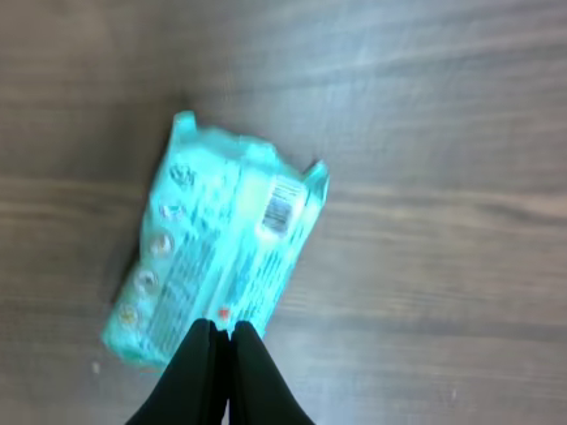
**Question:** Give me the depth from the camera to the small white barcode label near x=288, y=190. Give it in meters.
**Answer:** About 0.187 m

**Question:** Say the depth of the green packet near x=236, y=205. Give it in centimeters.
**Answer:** About 18.7 cm

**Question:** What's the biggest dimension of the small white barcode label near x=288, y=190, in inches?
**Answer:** About 1.0 in

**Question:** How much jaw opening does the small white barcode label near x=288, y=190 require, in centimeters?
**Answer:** About 1.4 cm

